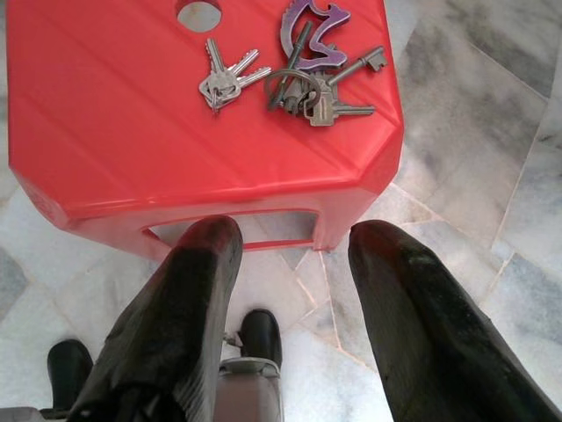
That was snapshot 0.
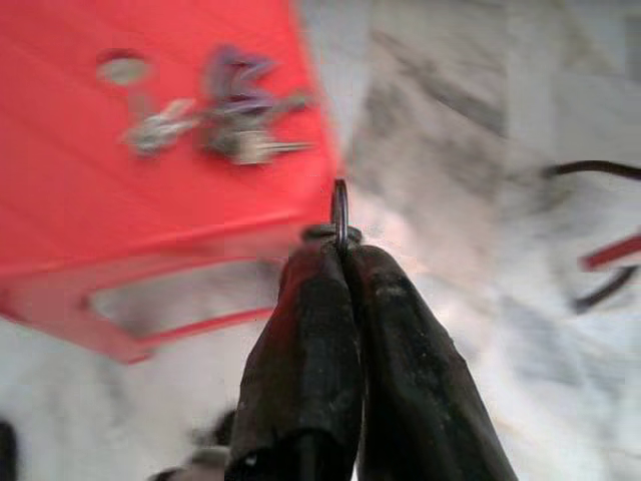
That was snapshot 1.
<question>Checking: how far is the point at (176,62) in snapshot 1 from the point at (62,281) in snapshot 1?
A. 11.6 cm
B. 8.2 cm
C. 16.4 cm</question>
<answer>C</answer>
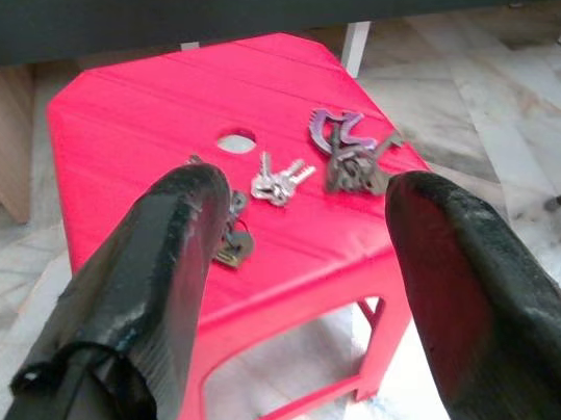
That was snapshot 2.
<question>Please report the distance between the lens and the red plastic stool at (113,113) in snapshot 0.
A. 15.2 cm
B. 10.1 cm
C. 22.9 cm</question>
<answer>C</answer>
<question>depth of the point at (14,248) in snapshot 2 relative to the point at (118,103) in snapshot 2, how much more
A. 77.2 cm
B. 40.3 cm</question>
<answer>B</answer>
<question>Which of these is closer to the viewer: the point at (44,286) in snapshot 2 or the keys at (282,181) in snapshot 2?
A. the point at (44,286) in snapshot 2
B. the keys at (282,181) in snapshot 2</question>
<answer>B</answer>
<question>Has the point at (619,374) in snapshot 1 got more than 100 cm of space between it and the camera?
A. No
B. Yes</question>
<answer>A</answer>
